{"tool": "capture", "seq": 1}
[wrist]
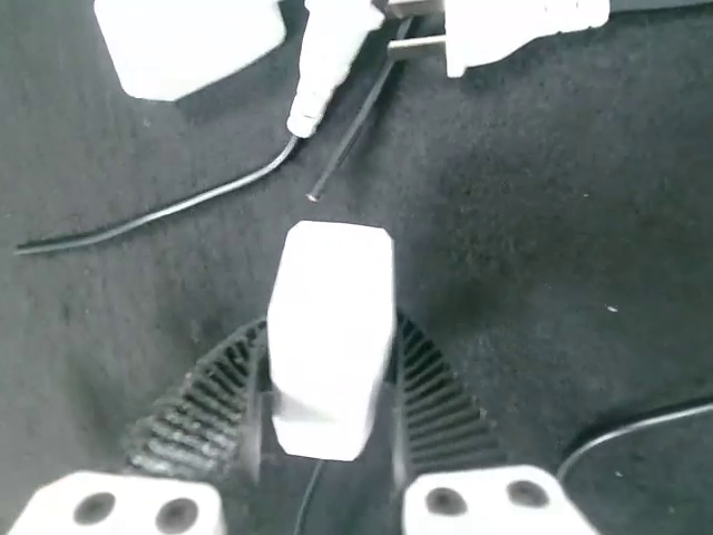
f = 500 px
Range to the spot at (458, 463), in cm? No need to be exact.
Along the camera's viewing axis, the spot at (458, 463) is 8 centimeters out.
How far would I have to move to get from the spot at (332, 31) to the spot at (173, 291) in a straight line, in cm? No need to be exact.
A straight line from the spot at (332, 31) to the spot at (173, 291) would be 11 centimeters long.
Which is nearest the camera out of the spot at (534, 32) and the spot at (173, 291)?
Of the spot at (173, 291) and the spot at (534, 32), the one nearer the lens is the spot at (534, 32).
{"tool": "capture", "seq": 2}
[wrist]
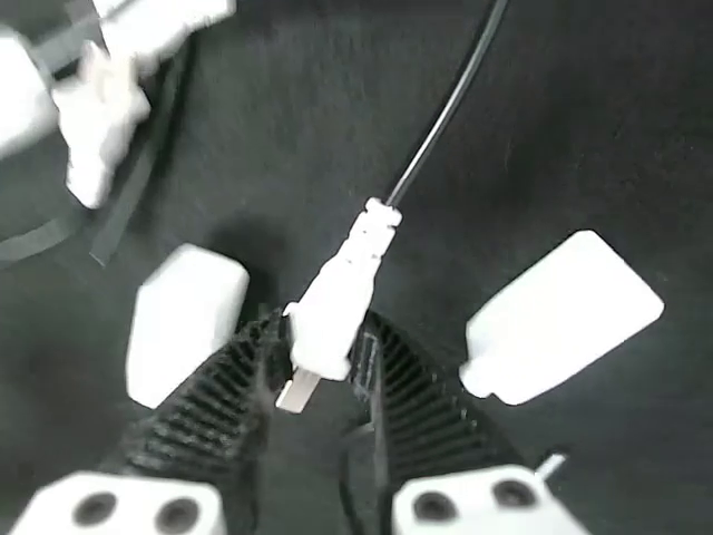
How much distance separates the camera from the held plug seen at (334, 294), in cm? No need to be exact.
From where the picture was taken, the held plug seen at (334, 294) is about 12 centimeters away.
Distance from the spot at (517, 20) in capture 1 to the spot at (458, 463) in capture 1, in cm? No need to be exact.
The distance of the spot at (458, 463) in capture 1 from the spot at (517, 20) in capture 1 is about 10 centimeters.
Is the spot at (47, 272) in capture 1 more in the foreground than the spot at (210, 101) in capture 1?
no
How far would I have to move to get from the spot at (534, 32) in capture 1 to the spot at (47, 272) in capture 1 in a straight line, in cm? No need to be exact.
The distance of the spot at (534, 32) in capture 1 from the spot at (47, 272) in capture 1 is about 19 centimeters.
